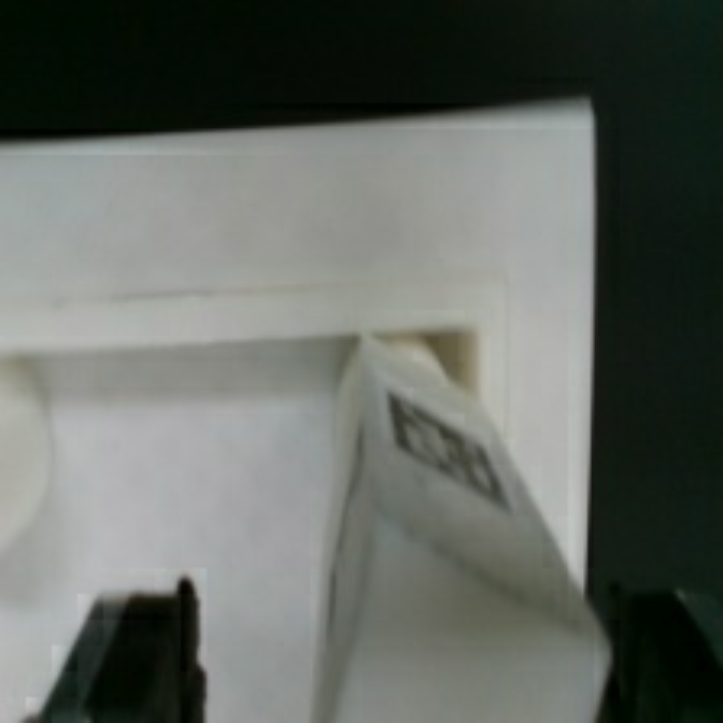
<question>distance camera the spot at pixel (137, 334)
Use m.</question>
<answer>0.117 metres</answer>
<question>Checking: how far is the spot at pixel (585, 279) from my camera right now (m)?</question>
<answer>0.120 metres</answer>
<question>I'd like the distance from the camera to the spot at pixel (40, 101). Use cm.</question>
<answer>13.7 centimetres</answer>
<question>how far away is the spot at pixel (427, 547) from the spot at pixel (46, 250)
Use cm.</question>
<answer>10.1 centimetres</answer>
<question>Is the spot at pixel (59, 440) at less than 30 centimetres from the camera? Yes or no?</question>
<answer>yes</answer>
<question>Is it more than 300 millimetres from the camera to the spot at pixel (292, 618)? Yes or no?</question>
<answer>no</answer>
